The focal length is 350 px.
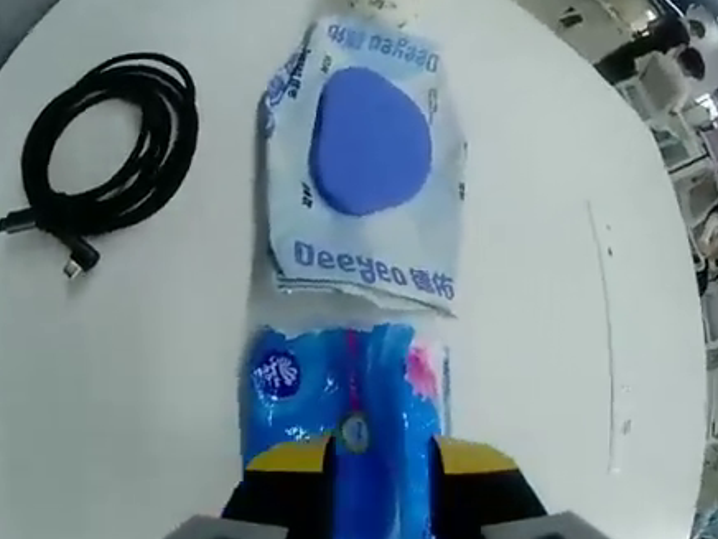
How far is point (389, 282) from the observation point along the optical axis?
0.159 meters

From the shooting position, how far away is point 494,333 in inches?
8.33

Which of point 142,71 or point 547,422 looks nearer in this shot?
point 142,71

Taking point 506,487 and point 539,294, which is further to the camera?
point 539,294

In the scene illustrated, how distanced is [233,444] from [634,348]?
40.3 cm

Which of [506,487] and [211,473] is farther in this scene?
[211,473]

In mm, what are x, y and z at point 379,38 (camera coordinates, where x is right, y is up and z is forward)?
(12, 175, 221)

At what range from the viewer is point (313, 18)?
0.753ft

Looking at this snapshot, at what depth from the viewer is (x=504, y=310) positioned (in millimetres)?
220

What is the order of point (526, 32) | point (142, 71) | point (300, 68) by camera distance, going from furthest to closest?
point (526, 32) > point (300, 68) > point (142, 71)

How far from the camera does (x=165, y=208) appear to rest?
5.95 inches

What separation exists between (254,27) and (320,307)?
0.691 ft

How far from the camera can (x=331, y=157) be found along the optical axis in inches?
7.13

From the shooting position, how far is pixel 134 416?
0.120 meters

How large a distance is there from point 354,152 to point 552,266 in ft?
0.614

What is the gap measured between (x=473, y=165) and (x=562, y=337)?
0.504 feet

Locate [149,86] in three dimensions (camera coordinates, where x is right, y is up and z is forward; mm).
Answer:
(-121, 106, 152)

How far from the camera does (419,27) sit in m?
0.286

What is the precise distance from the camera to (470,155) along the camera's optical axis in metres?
0.251

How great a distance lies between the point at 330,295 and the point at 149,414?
105 millimetres

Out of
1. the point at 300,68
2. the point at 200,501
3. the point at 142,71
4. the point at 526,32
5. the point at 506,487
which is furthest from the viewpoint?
the point at 526,32

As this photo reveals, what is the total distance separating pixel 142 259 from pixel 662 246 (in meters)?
0.687

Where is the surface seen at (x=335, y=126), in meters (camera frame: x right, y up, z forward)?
(-0.014, 0.082, 0.188)
